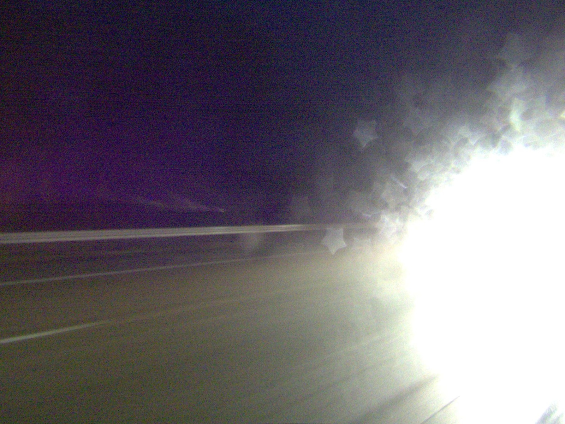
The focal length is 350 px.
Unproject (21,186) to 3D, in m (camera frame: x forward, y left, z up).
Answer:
(15.78, 11.43, 1.09)

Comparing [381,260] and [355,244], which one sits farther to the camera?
[355,244]

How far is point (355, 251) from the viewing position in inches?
490

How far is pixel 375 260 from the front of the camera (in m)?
10.1

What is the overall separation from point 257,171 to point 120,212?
604 inches

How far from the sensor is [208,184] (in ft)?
78.0

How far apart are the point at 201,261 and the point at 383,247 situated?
7.23m

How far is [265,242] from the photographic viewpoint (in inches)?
613

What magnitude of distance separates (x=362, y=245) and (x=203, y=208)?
44.0 feet

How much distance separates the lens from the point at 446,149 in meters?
2.42

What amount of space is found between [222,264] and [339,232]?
11098 millimetres

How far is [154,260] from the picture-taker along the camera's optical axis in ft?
32.6

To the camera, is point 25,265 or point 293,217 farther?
point 293,217

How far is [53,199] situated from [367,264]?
1807 cm

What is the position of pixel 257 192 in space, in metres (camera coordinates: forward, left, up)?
(24.51, 1.73, 1.33)

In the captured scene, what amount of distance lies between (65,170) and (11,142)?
263cm

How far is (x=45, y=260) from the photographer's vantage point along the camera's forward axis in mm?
10579

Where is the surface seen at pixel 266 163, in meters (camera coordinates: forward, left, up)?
(30.28, 1.32, 4.02)

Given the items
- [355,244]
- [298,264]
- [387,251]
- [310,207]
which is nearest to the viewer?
[298,264]

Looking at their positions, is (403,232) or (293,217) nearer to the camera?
(403,232)

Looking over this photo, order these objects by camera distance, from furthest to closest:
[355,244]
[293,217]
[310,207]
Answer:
[310,207], [293,217], [355,244]

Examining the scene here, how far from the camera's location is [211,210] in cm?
2265

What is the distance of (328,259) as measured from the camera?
10618 mm
